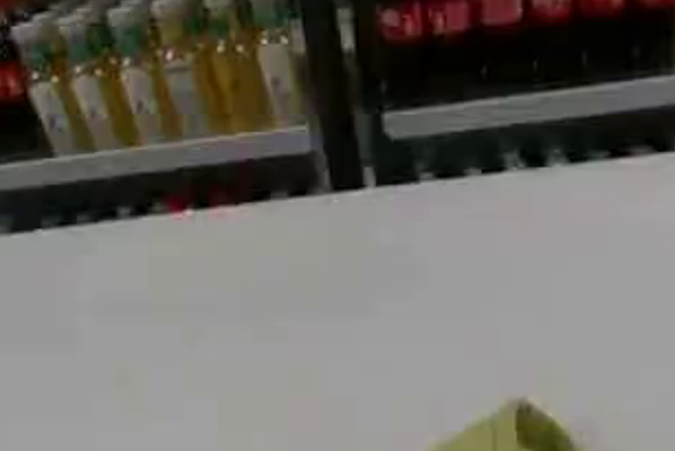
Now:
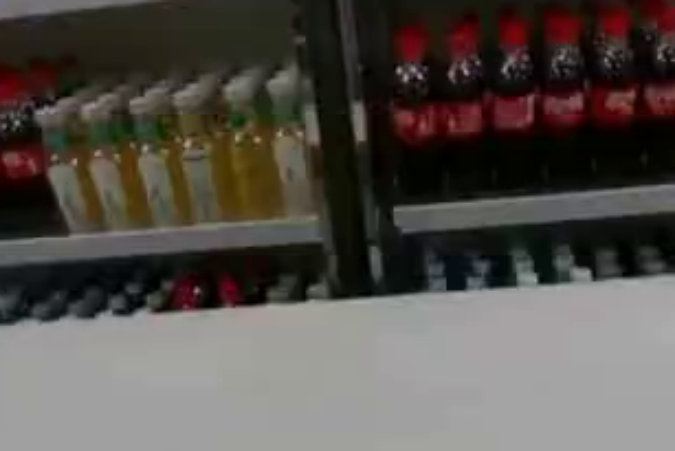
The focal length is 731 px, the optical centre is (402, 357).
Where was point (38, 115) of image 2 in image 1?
[14, 31]
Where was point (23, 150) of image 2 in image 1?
[1, 69]
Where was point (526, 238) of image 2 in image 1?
[518, 141]
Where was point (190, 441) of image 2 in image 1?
[200, 324]
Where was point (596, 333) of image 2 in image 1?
[592, 208]
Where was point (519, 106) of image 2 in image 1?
[507, 0]
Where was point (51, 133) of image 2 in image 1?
[29, 49]
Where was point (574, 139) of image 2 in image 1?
[564, 33]
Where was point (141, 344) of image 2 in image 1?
[143, 243]
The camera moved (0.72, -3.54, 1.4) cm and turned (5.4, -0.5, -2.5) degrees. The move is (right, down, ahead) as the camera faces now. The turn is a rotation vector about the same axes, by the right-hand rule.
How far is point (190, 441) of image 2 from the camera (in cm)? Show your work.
In image 1: (200, 324)
Lens distortion: small
Corrected for the turn = (200, 324) rotated by (-5.4, 0.5, 2.5) degrees = (207, 384)
Disparity in y = 384 - 441 = -57 px
Pixels from centre = 384 - 357 = 27 px
Depth = (focal length * move down - pixels from centre * move ahead) / disparity = (731 * (-3.54) - 27 * 1.4) / (-57) = (-2587.74 - 37.8) / (-57) = -2625.54 / (-57) = 46.1 cm
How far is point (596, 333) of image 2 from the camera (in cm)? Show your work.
In image 1: (592, 208)
Lens distortion: small
Corrected for the turn = (592, 208) rotated by (-5.4, 0.5, 2.5) degrees = (601, 287)
Disparity in y = 287 - 333 = -46 px
Pixels from centre = 287 - 357 = -70 px
Depth = (focal length * move down - pixels from centre * move ahead) / disparity = (731 * (-3.54) - (-70) * 1.4) / (-46) = (-2587.74 - (-98)) / (-46) = -2489.74 / (-46) = 54.1 cm
